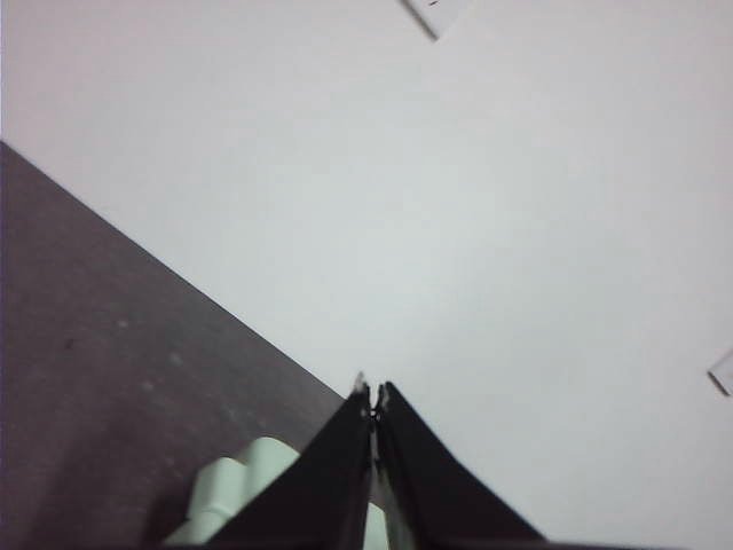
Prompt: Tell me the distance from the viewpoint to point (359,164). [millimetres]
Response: 712 millimetres or so.

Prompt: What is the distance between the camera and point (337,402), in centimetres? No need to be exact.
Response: That's 80 centimetres.

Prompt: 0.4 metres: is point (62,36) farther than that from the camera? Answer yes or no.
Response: yes

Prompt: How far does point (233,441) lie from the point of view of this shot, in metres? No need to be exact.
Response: Depth: 0.51 metres.

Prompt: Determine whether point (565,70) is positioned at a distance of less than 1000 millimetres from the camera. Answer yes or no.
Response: yes

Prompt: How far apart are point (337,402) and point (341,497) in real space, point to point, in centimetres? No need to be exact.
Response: The distance is about 74 centimetres.

